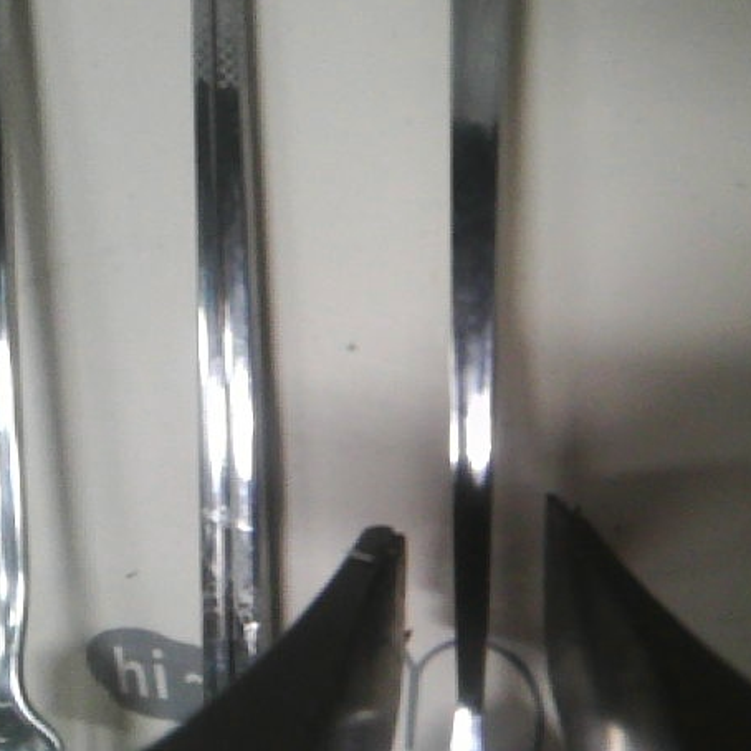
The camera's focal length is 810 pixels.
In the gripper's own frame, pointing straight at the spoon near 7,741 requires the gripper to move down.
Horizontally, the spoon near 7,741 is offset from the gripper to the left.
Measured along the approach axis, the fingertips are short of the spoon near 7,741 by 0.017 meters.
